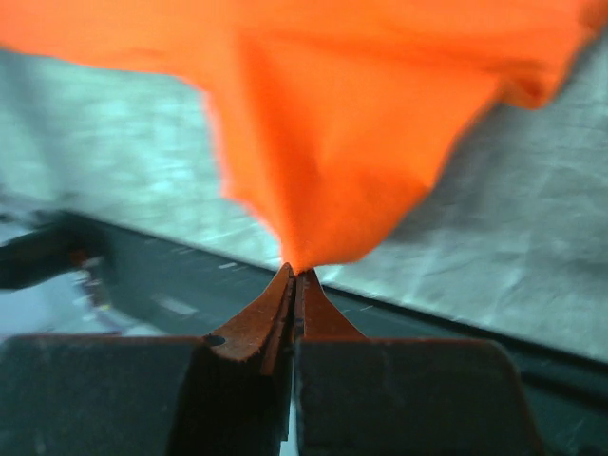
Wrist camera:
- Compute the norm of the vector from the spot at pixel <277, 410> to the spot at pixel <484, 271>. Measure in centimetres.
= 13.5
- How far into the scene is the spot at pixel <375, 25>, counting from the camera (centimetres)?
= 15.6
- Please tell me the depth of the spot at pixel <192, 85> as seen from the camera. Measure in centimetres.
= 23.8
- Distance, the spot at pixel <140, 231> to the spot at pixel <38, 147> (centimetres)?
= 20.2
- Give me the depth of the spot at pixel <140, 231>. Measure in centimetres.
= 36.1
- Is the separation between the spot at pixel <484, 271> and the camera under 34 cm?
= Yes.
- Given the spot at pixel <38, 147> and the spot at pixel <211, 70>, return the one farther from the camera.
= spot at pixel <38, 147>
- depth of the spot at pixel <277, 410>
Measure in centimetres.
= 6.9
